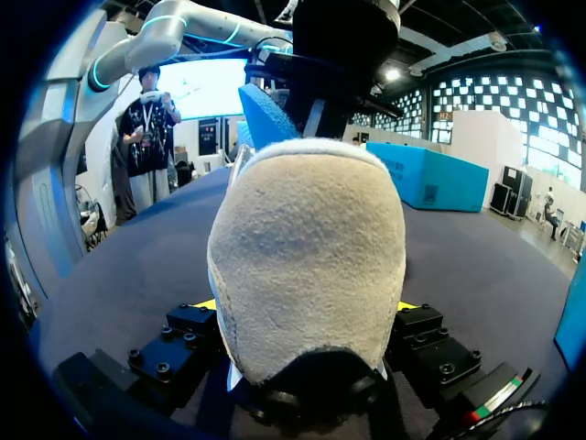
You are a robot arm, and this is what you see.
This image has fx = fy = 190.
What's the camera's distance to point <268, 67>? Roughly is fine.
0.11 metres
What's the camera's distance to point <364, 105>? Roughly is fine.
0.13 metres
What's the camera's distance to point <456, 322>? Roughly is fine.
0.12 metres
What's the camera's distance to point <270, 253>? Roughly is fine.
0.05 metres
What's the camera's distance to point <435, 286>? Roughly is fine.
0.17 metres
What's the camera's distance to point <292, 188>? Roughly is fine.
0.05 metres
